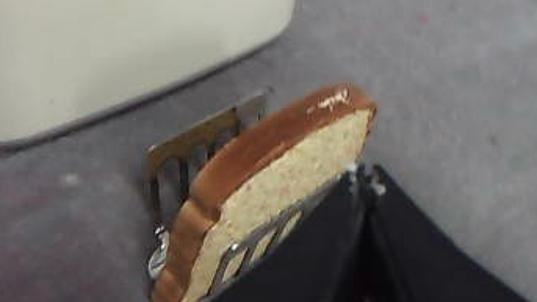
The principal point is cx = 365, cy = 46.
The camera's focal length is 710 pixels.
(1) Give the bread's location relative to the fingertip point as (x, y, z) in centimetres; axes follow the camera with x right, y down, z forward.
Solution: [-2.7, 1.7, 17.7]
